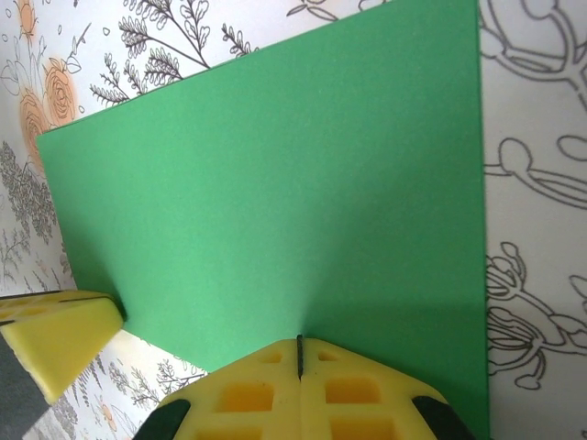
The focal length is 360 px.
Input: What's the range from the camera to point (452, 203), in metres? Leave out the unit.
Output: 0.062
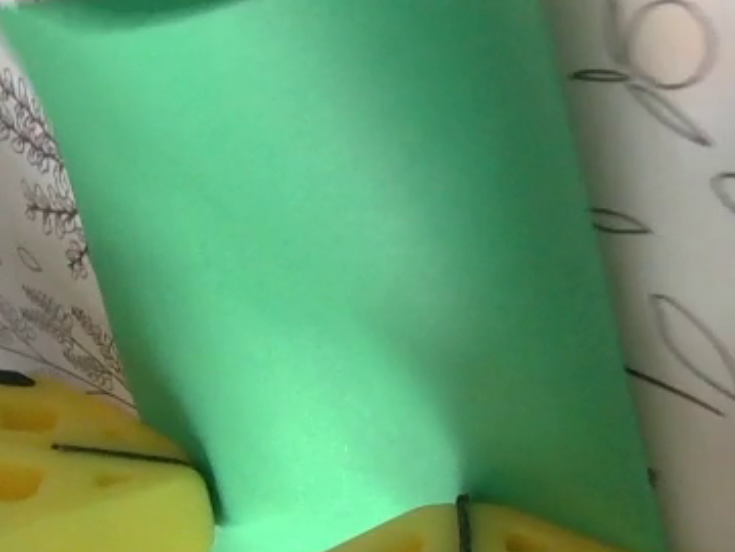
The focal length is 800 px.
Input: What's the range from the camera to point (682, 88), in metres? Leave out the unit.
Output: 0.059
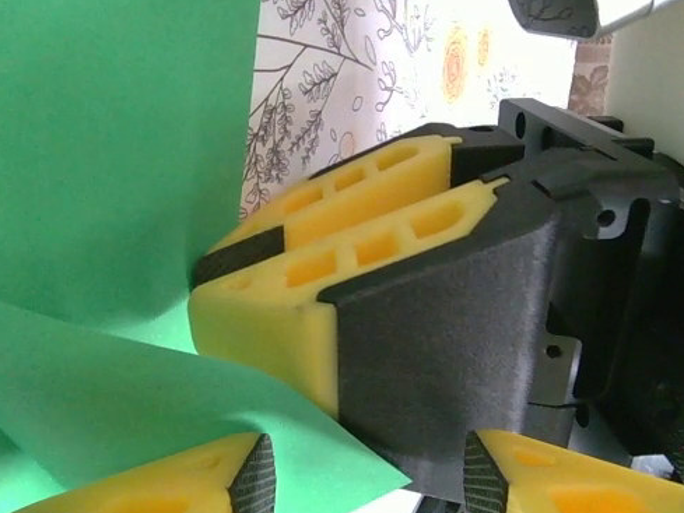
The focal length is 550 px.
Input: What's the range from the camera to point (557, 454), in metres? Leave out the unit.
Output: 0.077
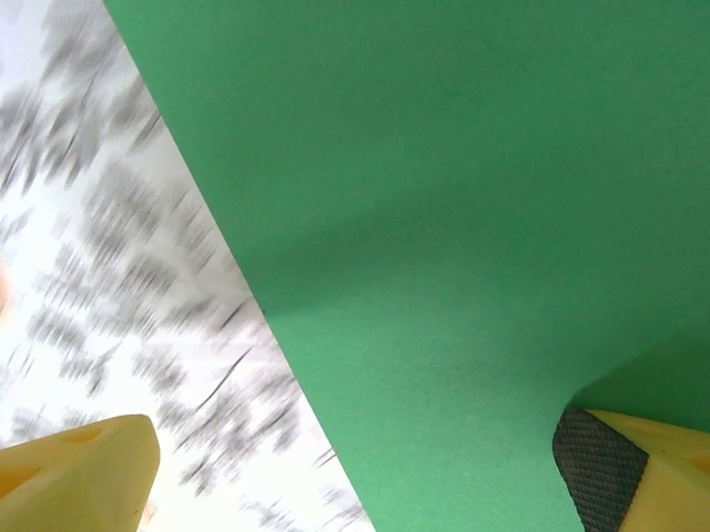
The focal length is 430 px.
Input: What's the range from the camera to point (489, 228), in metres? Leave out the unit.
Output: 0.083
